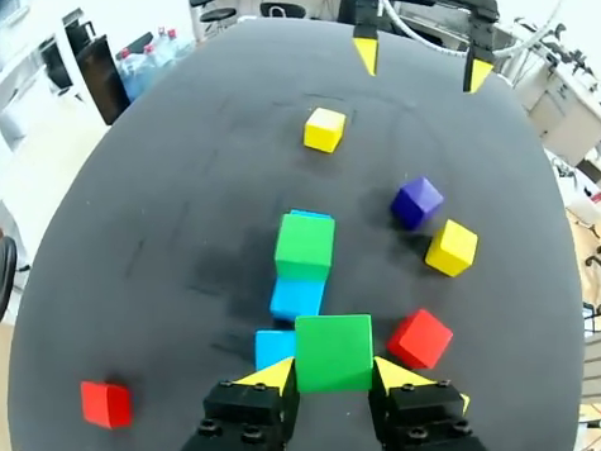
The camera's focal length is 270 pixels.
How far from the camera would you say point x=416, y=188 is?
Estimated at 207 mm.
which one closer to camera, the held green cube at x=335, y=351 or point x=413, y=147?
The held green cube at x=335, y=351, it seems.
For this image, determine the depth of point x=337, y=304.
The camera is 189 mm from point x=337, y=304.
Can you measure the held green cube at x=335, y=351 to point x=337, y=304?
Roughly 99 mm.
